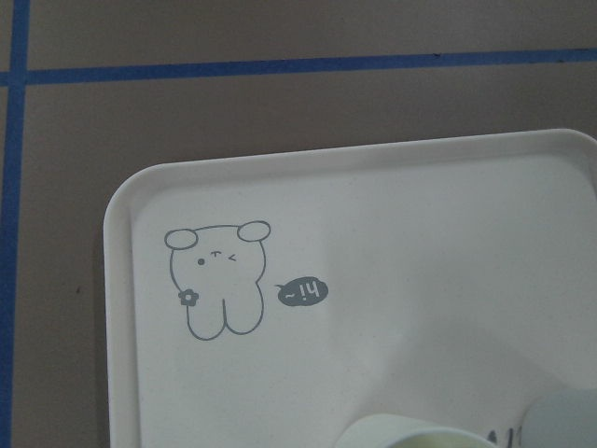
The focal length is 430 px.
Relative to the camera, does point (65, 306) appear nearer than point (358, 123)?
Yes

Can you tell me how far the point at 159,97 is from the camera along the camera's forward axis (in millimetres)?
267

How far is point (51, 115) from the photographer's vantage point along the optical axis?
0.849ft

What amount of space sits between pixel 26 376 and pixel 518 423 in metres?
0.27

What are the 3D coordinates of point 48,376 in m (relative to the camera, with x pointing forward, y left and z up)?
(0.226, 0.131, -0.078)

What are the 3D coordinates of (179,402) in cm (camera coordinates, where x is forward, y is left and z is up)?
(22.7, 6.3, -9.2)

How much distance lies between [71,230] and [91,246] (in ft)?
0.05

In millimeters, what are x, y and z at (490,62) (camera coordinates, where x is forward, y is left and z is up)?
(292, -129, 111)

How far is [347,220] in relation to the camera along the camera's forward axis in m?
0.26

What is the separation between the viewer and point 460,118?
281 millimetres

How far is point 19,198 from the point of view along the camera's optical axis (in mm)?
246

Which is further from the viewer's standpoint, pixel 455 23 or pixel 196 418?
pixel 455 23

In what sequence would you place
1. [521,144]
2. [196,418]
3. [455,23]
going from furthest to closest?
1. [455,23]
2. [521,144]
3. [196,418]

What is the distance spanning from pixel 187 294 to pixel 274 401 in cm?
7.4

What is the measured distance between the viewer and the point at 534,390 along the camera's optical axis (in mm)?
243

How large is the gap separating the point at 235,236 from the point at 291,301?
1.93 inches

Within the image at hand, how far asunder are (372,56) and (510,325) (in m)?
0.19

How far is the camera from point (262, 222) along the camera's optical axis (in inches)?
9.95

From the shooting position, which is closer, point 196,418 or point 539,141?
point 196,418

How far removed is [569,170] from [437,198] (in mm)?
91

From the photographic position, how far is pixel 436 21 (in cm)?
29.6

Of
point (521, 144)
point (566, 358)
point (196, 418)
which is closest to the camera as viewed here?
point (196, 418)

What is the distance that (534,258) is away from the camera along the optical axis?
0.26 metres
